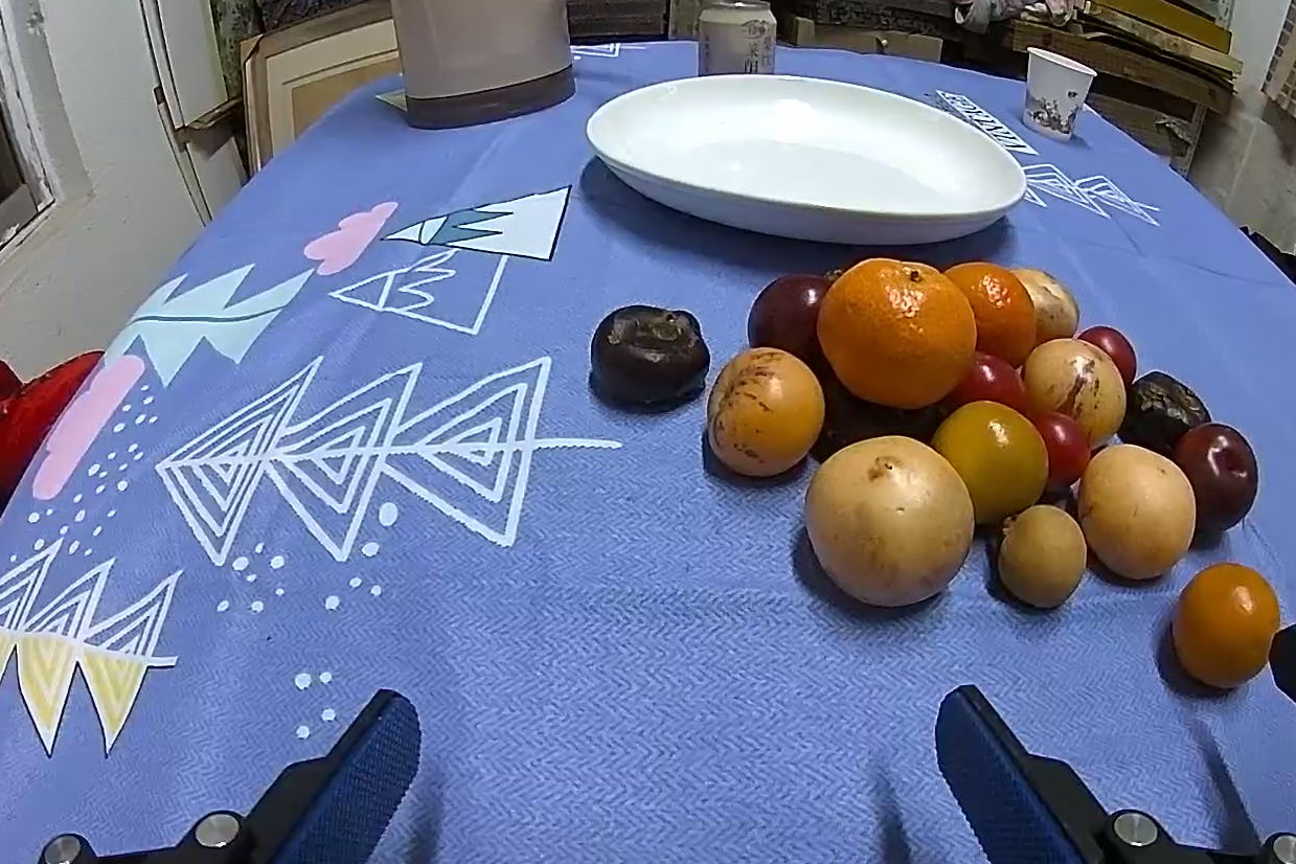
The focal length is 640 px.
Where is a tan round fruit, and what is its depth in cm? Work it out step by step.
Location: (888, 510)
Endpoints: (855, 444), (925, 598)
Apparent size = sqrt((925 - 855)^2 + (598 - 444)^2) = 169 px
Physical size ≈ 4.3 cm
Distance = focal length * physical size / apparent size = 640 * 4.3 / 169 = 16.3 cm
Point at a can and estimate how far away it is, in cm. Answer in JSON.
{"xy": [737, 28], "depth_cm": 40.3}
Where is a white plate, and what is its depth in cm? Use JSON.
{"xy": [790, 156], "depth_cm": 35.6}
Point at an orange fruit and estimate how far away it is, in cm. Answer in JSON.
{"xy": [894, 326], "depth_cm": 16.2}
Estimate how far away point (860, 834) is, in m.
0.130
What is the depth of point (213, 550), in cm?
17.9
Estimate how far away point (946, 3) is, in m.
1.020
